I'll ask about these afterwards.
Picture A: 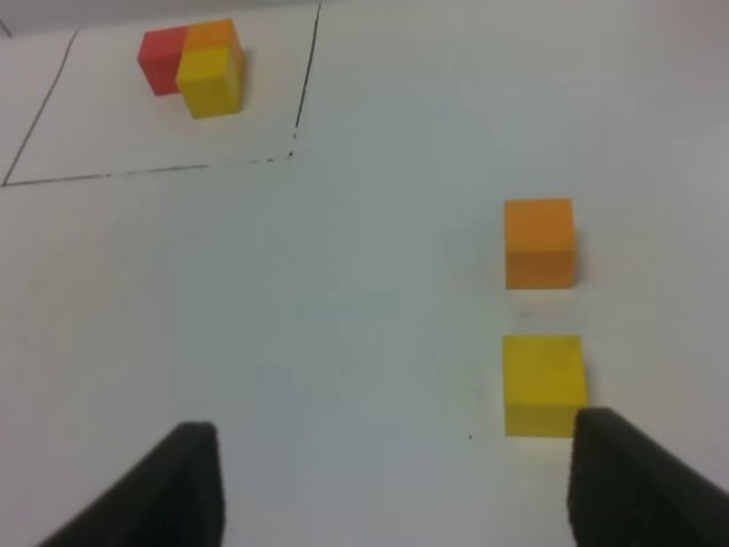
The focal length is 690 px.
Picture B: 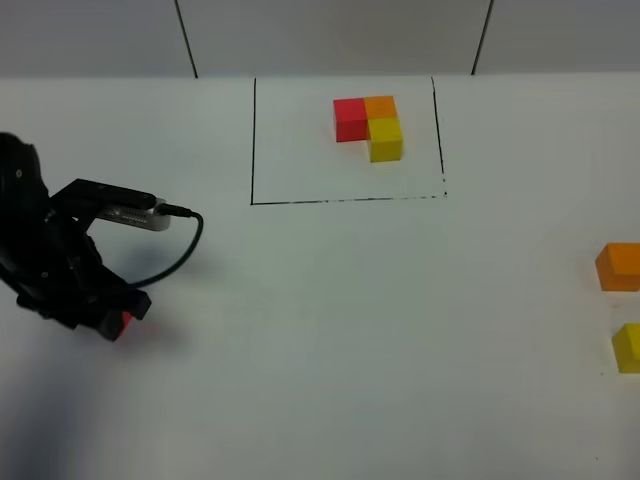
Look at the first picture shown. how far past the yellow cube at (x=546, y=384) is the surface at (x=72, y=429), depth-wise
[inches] 2.7 inches farther.
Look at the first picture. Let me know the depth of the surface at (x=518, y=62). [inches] Looks like 23.1 inches.
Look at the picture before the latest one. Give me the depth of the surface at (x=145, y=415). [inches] Around 16.5 inches.
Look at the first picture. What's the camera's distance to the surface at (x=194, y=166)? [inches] The camera is 22.0 inches from the surface at (x=194, y=166).
